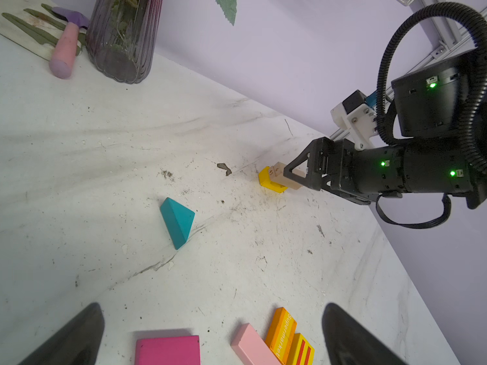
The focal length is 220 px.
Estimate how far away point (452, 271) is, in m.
0.584
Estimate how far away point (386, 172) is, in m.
0.261
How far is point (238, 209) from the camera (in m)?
0.375
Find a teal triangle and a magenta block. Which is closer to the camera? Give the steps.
Teal triangle: pixel (178, 216), depth ~ 26.7 cm
Magenta block: pixel (167, 357), depth ~ 20.3 cm
Compare the depths: 20.3 < 26.7
Closer to the camera: magenta block
